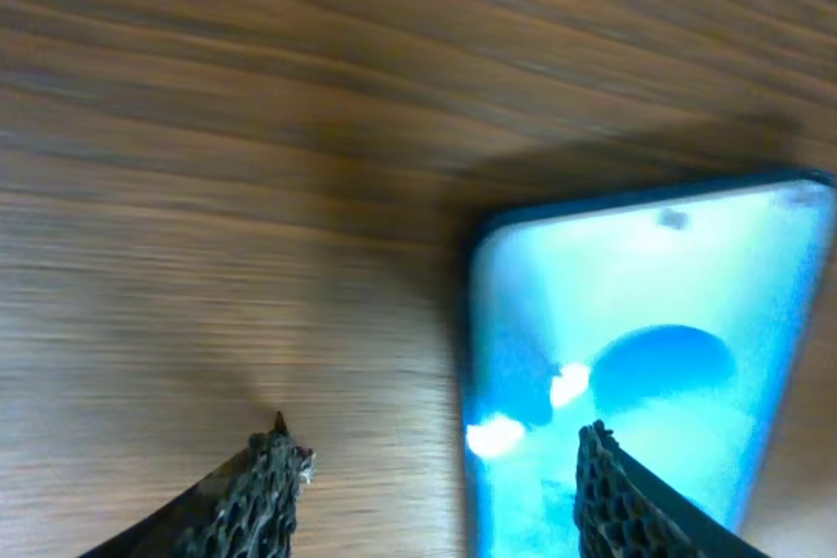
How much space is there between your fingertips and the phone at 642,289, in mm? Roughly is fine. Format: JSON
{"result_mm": 50}
